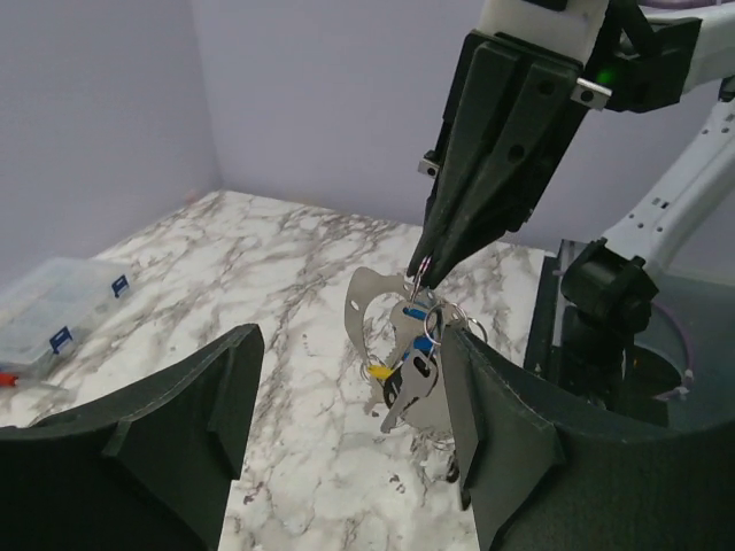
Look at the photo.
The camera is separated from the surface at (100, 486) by six centimetres.
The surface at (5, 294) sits sixty centimetres from the camera.
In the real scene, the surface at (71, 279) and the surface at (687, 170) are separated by seventy-eight centimetres, point to point.
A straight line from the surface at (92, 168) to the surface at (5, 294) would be twenty-four centimetres long.
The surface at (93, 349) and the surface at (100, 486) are sixty centimetres apart.
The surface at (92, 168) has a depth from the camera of seventy-three centimetres.
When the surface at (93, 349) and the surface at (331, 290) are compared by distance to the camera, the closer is the surface at (93, 349).
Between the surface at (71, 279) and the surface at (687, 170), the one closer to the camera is the surface at (687, 170).
